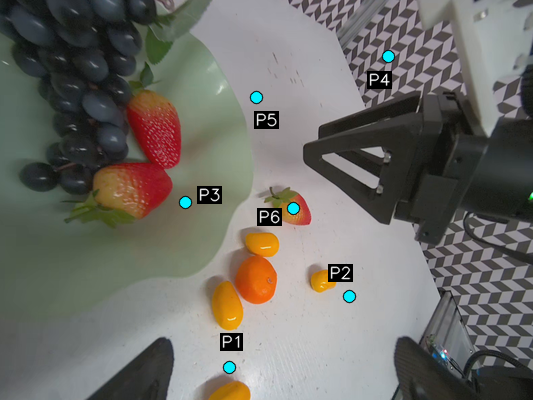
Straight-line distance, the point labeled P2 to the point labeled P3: 262 mm.
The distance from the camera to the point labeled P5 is 329 mm.
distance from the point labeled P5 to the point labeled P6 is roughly 166 mm
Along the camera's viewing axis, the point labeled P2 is 321 mm out.
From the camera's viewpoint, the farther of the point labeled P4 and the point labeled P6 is the point labeled P4.
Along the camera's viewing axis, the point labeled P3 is 188 mm out.
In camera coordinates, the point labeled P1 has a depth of 190 mm.
